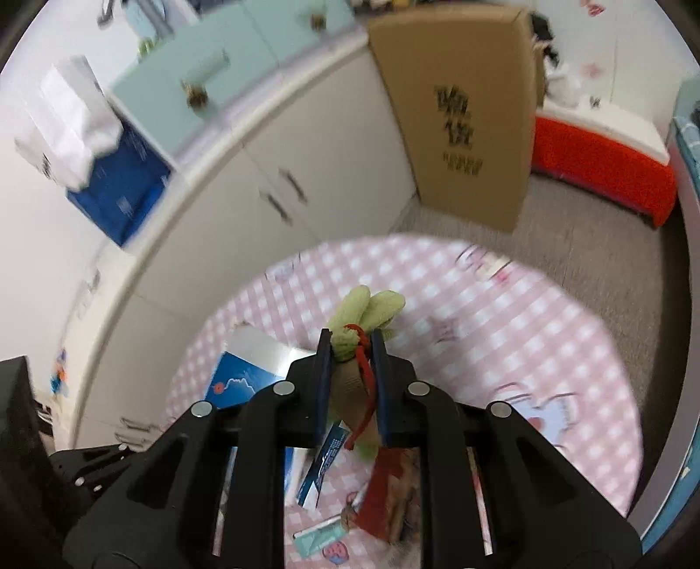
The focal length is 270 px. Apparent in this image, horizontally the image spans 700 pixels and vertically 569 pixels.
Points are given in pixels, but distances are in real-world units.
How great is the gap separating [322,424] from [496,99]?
31.49 inches

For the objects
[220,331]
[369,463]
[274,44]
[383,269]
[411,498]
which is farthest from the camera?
[274,44]

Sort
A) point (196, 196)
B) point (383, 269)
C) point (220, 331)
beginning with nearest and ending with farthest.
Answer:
1. point (383, 269)
2. point (220, 331)
3. point (196, 196)

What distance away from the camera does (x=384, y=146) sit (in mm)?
863

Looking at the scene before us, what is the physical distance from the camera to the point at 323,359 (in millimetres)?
98

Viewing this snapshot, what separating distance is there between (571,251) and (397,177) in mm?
779

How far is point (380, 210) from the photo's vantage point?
39.21 inches

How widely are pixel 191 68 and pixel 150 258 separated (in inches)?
16.82

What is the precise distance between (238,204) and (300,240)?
0.228 meters

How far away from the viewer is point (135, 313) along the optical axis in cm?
41.8

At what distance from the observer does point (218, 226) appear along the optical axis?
523 mm

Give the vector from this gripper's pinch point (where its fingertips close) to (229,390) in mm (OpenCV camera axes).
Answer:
(-81, 42, 20)

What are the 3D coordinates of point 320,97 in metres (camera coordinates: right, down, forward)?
(-0.083, -0.440, 0.585)

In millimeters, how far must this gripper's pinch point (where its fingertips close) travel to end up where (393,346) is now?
113

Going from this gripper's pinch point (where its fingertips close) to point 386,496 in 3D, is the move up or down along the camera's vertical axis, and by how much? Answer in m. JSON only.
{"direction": "down", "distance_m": 0.116}

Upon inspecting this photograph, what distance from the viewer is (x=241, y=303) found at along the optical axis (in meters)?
0.327

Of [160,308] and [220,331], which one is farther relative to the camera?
[160,308]

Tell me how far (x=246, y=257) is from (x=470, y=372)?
0.555 meters

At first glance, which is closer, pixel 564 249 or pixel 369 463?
pixel 369 463

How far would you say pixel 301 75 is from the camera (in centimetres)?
58.3

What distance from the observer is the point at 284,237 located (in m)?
0.682

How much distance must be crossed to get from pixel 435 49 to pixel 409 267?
0.634 m

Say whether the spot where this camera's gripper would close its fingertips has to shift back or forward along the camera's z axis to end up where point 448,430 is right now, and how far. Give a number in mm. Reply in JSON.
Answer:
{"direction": "back", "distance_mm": 72}

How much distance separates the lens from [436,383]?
202mm

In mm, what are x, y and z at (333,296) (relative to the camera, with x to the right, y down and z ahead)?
(-21, 27, 282)

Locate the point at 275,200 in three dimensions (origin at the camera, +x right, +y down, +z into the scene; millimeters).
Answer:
(-186, -167, 617)

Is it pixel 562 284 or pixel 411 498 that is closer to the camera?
pixel 411 498
